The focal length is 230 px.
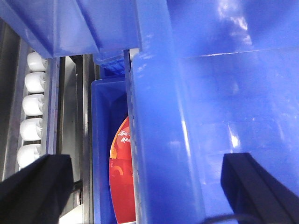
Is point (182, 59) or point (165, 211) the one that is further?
point (182, 59)

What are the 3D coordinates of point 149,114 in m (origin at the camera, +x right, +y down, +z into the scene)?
(0.003, 0.006, 0.108)

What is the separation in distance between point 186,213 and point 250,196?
0.025 metres

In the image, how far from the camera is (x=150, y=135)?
10.4 cm

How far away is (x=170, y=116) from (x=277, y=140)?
0.217 meters

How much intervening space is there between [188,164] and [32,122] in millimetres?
290

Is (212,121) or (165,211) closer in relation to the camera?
(165,211)

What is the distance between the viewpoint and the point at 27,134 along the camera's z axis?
0.322 meters

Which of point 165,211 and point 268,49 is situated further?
point 268,49

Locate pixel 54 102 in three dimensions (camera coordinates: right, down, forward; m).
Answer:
(-0.140, 0.003, 0.368)

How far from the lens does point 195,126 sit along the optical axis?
27.5 centimetres

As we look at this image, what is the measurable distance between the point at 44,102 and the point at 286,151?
0.328 metres

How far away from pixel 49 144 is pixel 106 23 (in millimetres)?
192

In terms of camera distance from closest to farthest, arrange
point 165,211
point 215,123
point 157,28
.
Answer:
point 165,211 < point 157,28 < point 215,123

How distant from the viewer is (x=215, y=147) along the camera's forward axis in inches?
10.54

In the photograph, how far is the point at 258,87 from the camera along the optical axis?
288 millimetres

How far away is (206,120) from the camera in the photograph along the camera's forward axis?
27.7cm

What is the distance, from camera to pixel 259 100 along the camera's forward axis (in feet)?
0.924

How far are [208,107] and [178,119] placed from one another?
0.613 ft

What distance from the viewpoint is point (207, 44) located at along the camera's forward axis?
27.9 cm

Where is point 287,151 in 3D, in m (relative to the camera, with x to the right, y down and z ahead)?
(0.164, 0.057, 0.262)

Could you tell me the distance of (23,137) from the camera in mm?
323

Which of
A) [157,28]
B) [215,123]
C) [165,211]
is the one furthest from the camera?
[215,123]
